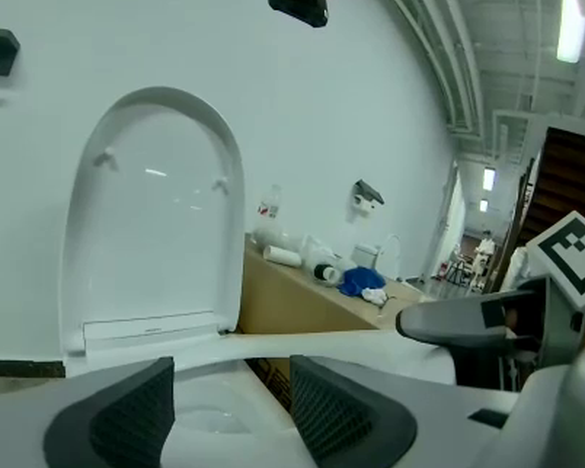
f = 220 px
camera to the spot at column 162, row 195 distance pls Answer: around 38.1cm
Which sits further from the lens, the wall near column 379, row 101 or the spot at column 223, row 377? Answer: the wall near column 379, row 101
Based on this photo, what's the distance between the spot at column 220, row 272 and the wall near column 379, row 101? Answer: around 146.2cm
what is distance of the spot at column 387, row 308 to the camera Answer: around 48.6cm
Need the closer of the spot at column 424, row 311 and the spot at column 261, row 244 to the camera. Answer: the spot at column 424, row 311
